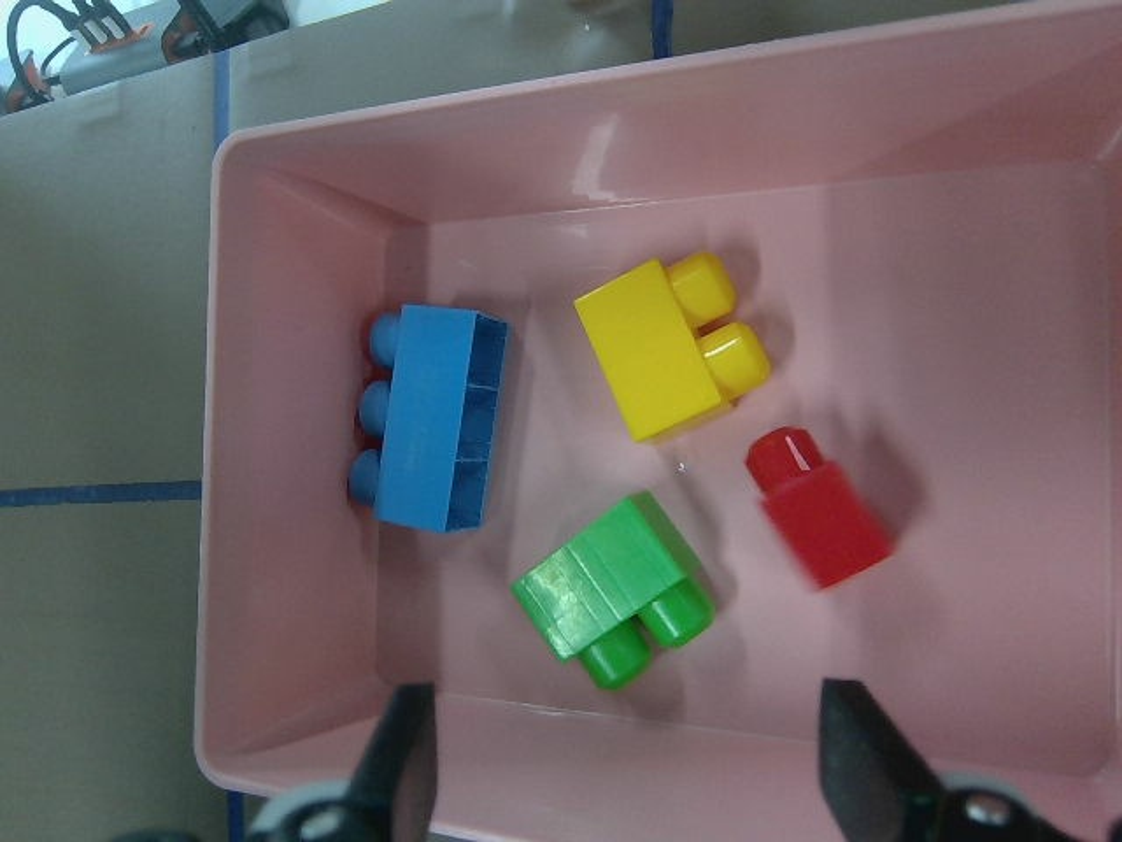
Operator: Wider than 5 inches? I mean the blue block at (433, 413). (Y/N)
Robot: N
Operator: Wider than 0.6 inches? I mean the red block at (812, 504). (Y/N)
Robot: Y
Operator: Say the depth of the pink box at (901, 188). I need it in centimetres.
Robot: ~31.4 centimetres
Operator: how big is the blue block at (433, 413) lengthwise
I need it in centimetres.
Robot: ~9.4 centimetres
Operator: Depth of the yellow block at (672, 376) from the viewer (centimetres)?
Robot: ~31.0 centimetres
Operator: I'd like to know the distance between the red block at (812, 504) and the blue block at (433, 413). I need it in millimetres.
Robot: ~159 millimetres
